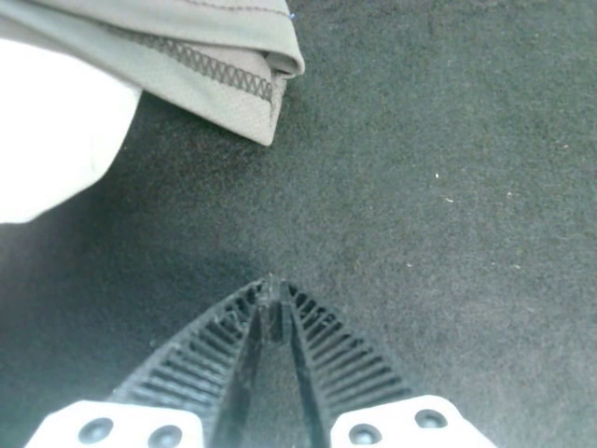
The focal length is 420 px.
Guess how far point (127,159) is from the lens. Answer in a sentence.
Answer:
Looking through the camera, point (127,159) is about 14.0cm away.
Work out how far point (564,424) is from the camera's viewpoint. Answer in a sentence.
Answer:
From the viewpoint of this photo, point (564,424) is 13.3cm away.
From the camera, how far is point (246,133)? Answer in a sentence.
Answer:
Point (246,133) appears at a camera distance of 14.0cm.
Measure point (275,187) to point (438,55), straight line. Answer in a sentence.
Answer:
The real-world distance between point (275,187) and point (438,55) is approximately 7.4cm.
